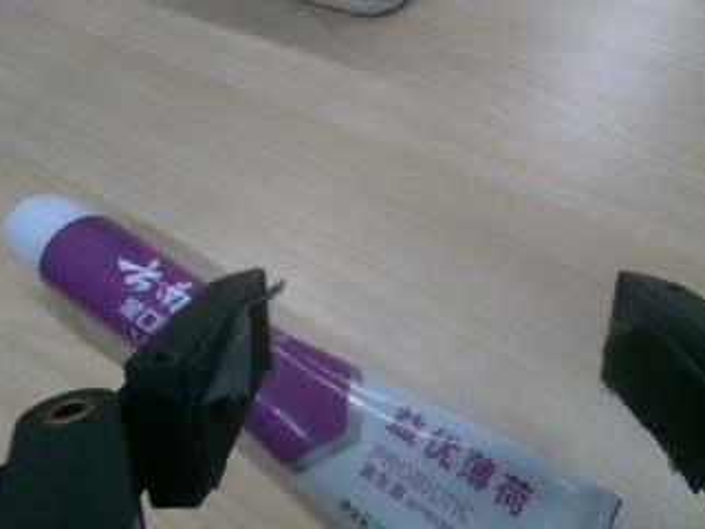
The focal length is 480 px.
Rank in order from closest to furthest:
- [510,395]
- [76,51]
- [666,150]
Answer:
[510,395], [666,150], [76,51]

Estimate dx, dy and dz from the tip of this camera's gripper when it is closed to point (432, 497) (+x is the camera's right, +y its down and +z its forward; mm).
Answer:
(1, 50, 4)

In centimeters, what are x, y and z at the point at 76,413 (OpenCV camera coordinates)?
(-3.6, 2.0, 6.6)

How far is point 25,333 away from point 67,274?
41 millimetres

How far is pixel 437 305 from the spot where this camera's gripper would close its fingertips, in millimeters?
52

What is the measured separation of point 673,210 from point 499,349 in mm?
89

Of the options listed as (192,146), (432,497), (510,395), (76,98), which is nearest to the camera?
(432,497)

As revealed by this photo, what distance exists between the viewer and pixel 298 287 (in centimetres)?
17.3

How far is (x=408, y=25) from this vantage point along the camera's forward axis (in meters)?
0.250

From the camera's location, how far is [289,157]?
0.684 ft

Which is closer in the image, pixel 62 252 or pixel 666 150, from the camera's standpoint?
pixel 62 252

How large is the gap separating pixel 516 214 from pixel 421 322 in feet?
0.189

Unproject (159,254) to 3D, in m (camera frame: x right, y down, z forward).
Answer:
(-0.061, -0.003, 0.158)

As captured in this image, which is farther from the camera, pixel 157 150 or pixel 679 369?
pixel 157 150

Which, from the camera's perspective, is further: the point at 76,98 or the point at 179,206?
the point at 76,98

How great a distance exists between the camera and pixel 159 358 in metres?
0.067

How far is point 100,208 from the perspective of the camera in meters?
0.207

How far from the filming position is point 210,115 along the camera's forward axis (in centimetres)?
23.0

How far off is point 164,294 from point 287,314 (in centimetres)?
4.1

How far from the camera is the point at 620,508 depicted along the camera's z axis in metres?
0.122

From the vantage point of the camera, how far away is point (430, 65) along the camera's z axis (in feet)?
0.755

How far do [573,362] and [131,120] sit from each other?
0.220 meters

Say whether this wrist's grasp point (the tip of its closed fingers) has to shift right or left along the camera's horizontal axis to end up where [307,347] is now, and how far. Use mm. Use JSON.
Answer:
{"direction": "left", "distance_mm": 31}

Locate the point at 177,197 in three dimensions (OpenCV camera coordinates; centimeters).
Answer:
(-7.2, -2.8, 20.4)

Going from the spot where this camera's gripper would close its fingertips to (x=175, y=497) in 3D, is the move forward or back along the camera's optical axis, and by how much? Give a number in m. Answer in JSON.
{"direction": "back", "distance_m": 0.042}

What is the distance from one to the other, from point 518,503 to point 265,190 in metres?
0.145

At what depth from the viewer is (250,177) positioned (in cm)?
20.5
